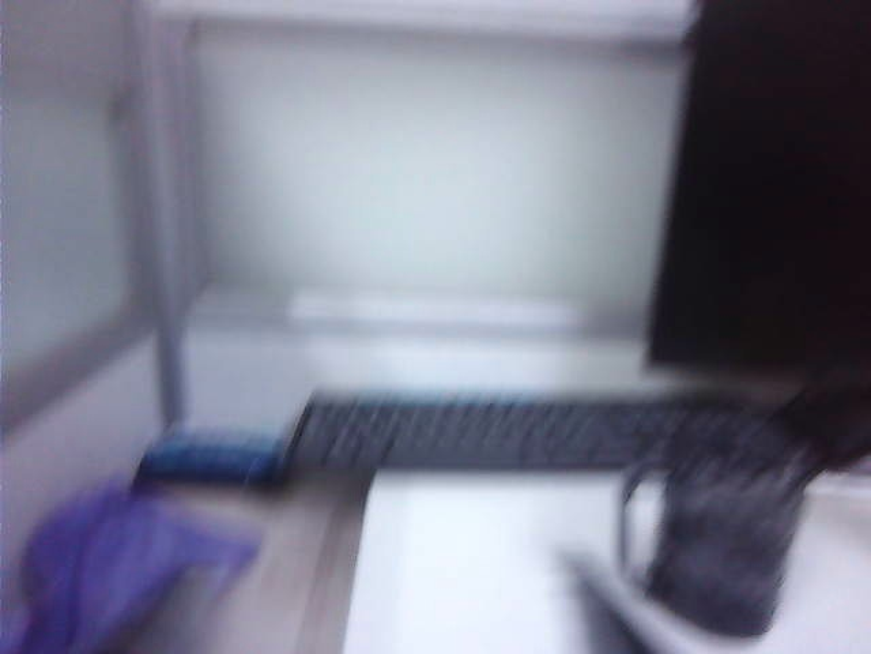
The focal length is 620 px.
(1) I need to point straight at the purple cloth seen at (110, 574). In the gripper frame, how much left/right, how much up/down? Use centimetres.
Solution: Left 21.7 cm and down 26.4 cm
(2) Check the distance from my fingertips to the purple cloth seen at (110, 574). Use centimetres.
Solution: 40.4 cm
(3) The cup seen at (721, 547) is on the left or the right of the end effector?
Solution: Right
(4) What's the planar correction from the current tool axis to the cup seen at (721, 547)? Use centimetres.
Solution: Right 15.6 cm and down 18.7 cm
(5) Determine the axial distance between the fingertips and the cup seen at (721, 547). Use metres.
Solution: 0.173 m
